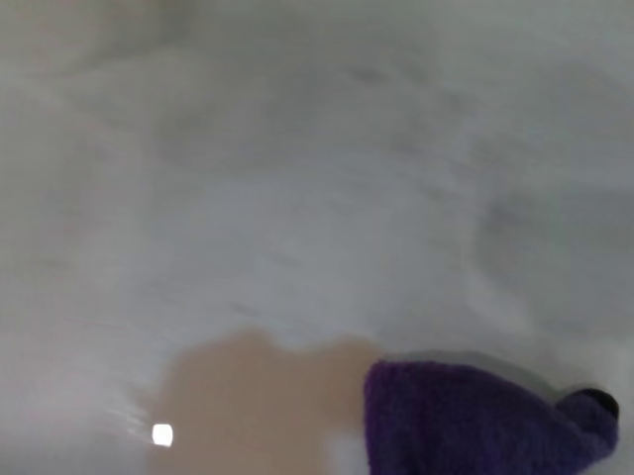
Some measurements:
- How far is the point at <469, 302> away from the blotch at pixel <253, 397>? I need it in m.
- About 0.085 m
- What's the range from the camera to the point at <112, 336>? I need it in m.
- About 0.214 m
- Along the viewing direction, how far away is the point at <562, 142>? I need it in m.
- About 0.225 m
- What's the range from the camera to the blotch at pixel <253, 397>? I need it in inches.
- About 8.4 in
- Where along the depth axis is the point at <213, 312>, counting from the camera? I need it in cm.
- About 21.6 cm
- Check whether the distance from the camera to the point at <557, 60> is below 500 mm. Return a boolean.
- True
